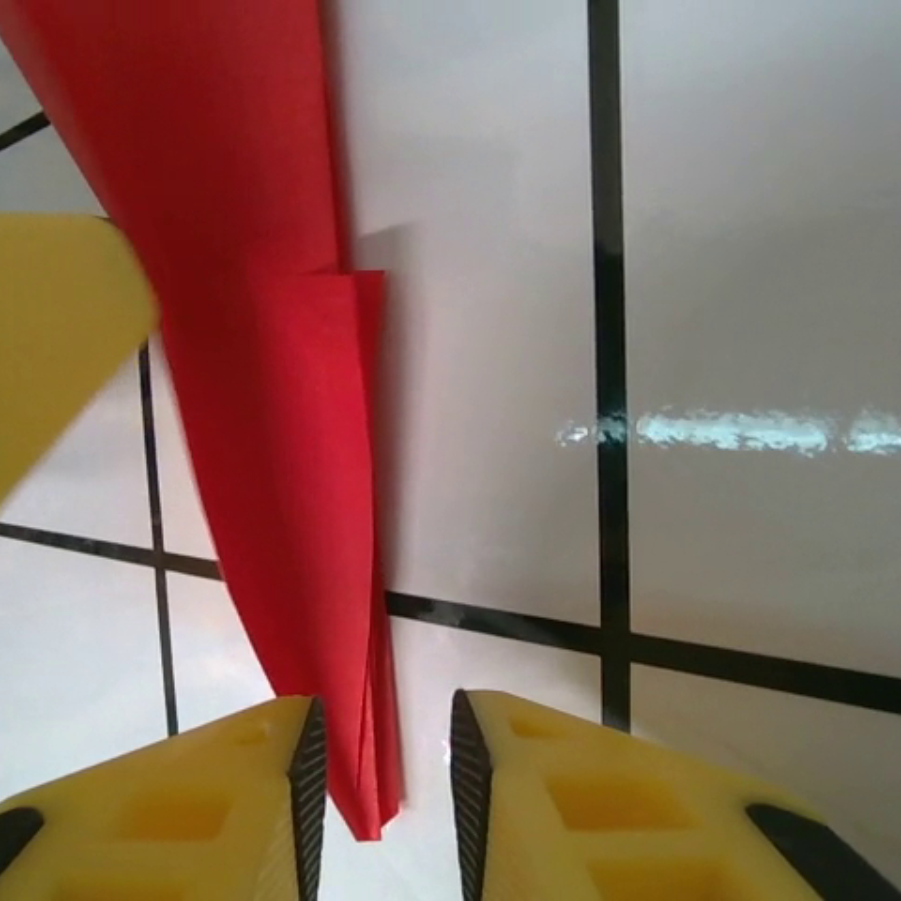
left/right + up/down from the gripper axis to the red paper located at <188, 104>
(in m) 0.032 m to the left, 0.070 m up.
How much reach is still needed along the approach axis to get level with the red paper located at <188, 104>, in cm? 6.4 cm.
